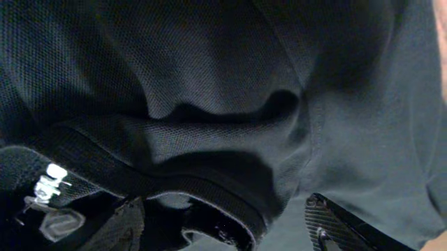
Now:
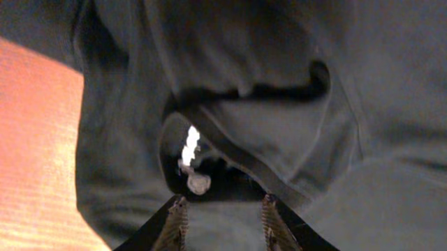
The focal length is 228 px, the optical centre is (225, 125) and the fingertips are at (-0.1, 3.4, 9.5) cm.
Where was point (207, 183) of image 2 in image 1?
[76, 224]
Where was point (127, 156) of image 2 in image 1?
out of view
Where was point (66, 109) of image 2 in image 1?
out of view
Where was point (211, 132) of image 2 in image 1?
[93, 161]
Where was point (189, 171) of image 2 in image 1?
[47, 208]
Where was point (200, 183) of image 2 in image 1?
[67, 223]
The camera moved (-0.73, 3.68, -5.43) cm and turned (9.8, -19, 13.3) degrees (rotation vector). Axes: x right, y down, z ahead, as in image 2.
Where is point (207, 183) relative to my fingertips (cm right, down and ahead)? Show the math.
Same point in image 1: (76, 224)
Lens distortion: small
Without the rotation = (76, 224) rotated by (-9.8, 19, -13.3) degrees = (187, 280)
Disparity in y = 280 - 183 = 97 px
Pixels from centre = 280 - 125 = 155 px
Depth = (focal length × move down - pixels from centre × move ahead) / disparity = (228 × 3.68 - 155 × (-5.43)) / 97 = (839.04 - (-841.65)) / 97 = 1680.69 / 97 = 17.3 cm
Right of the camera = (x - centre x) × depth / focal length = (207 - 225) × 17.3 / 228 = -1.4 cm
Down from the camera = (y - centre y) × depth / focal length = (183 - 125) × 17.3 / 228 = 4.4 cm
Offset = (right, down, depth) - fingertips = (-1.4, 4.4, 17.3) - (-0.1, 3.4, 9.5) = (-1.3, 1.0, 7.8) cm
Would the fingertips close on that exact spot? no
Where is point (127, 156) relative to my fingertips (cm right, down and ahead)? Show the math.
Same point in image 1: out of view, so can't triangulate
Estimated depth ≈ 16.8 cm
Right of the camera = (x - centre x) × depth / focal length = (127 - 225) × 16.8 / 228 = -7.2 cm
Down from the camera = (y - centre y) × depth / focal length = (156 - 125) × 16.8 / 228 = 2.3 cm
Offset = (right, down, depth) - fingertips = (-7.2, 2.3, 16.8) - (-0.1, 3.4, 9.5) = (-7.1, -1.1, 7.3) cm
Would the fingertips close on that exact spot? no
